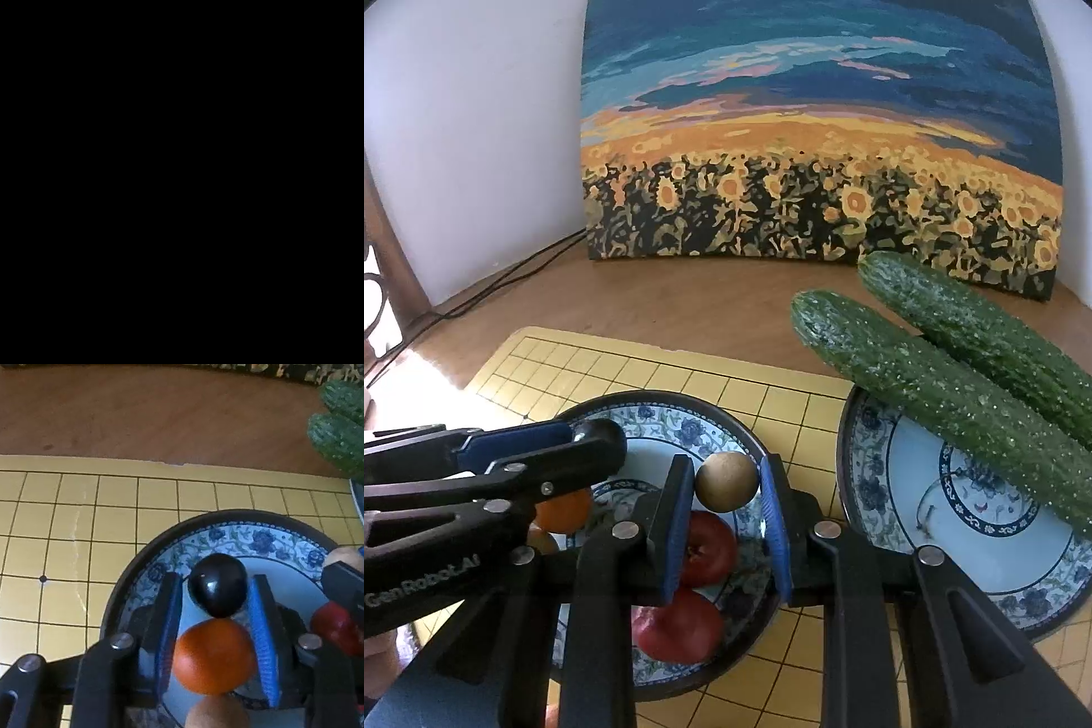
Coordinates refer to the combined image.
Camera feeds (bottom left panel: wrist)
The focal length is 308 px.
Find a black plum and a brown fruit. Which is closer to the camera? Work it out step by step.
Black plum: pixel (218, 585), depth: about 11.2 cm
Brown fruit: pixel (217, 725), depth: about 9.1 cm
Comparison: 9.1 < 11.2
Answer: brown fruit
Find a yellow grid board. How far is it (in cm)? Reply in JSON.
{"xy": [26, 523], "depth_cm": 14.5}
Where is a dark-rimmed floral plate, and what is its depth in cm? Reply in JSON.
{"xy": [267, 535], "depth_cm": 16.8}
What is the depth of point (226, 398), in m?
0.26
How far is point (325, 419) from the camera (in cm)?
18.0
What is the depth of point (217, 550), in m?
0.16
